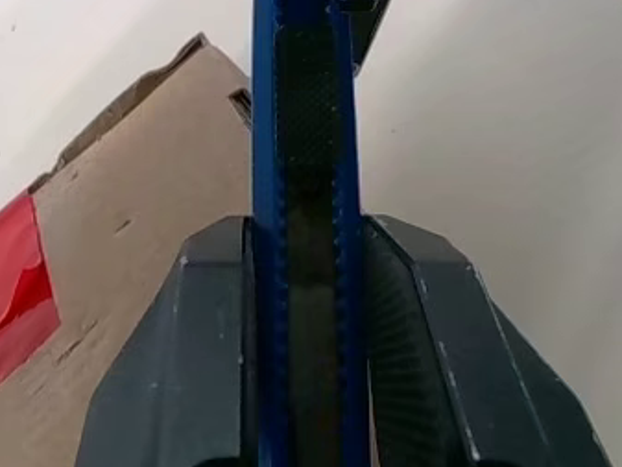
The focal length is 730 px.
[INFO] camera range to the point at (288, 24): 10 cm
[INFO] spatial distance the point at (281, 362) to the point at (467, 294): 3 cm
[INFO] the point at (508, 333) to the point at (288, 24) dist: 6 cm
